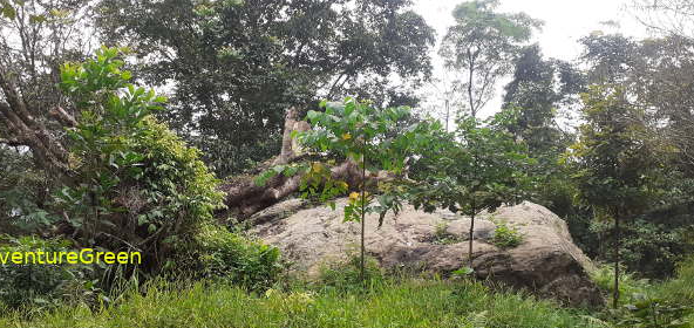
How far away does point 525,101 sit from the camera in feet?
51.8

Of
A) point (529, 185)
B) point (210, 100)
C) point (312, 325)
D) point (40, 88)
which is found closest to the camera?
point (312, 325)

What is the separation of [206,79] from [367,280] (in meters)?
8.01

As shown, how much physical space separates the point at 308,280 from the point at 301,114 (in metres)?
6.97

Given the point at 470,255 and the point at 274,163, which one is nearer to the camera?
the point at 470,255

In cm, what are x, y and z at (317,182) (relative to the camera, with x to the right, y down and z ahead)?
(-31, 19, 509)

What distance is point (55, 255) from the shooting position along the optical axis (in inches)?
160

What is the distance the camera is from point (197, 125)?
41.1 ft

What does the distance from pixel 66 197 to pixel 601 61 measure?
15224mm

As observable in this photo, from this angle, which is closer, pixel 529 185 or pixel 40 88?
pixel 529 185

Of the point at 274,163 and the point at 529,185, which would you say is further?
the point at 274,163

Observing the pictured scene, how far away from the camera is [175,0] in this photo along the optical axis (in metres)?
11.9

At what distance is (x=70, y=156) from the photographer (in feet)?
18.6

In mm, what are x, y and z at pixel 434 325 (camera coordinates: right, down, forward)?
(626, 1156, 3556)

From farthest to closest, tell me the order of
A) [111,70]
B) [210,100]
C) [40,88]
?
[210,100], [40,88], [111,70]

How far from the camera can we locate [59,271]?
13.5ft

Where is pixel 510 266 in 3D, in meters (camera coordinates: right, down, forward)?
(1.76, 1.10, 5.33)

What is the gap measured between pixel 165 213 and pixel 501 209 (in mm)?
4726

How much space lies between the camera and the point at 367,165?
5128 millimetres

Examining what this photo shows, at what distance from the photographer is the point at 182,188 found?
18.2 feet

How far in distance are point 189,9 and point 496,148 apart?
9370 millimetres

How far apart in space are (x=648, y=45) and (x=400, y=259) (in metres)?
4.88

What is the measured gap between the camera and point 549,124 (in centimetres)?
1553
